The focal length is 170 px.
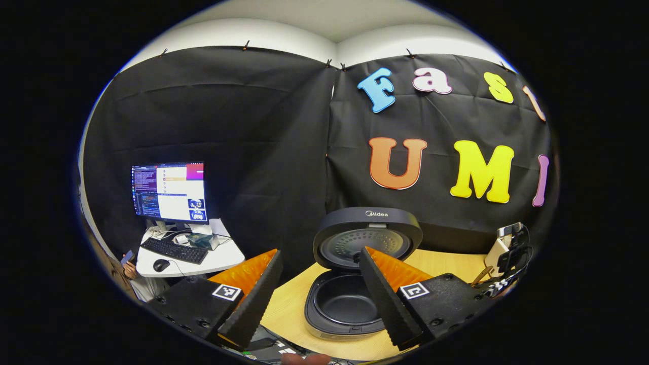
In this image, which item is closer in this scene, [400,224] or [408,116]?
[400,224]

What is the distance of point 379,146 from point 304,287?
0.849 metres

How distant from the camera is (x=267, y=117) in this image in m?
0.795

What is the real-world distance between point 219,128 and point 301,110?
1.671 ft

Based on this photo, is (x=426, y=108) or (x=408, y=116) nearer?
(x=426, y=108)

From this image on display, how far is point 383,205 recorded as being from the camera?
31.36 inches

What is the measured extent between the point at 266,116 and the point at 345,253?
844mm

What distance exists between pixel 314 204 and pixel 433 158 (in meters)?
0.768

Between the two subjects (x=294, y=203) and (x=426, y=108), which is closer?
(x=426, y=108)

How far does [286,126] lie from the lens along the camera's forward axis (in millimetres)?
878

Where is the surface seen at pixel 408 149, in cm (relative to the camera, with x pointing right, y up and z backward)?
(43.4, 19.5, -71.7)

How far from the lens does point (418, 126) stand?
671 millimetres

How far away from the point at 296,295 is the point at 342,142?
3.108 feet

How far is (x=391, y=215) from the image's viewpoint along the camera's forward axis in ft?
0.771

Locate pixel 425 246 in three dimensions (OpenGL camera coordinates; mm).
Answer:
(507, -350, -618)

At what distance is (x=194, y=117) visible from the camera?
53.3 cm

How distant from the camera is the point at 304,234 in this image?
1.028 meters

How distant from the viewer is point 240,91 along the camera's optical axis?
63.7 cm

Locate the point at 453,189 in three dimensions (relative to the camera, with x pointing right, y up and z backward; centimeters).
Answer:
(57.7, -3.2, -54.0)

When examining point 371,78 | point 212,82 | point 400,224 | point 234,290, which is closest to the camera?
point 234,290

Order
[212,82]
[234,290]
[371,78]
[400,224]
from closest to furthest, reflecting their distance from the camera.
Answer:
1. [234,290]
2. [400,224]
3. [212,82]
4. [371,78]

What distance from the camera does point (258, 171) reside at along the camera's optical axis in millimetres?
845

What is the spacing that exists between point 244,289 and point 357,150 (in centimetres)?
93.8
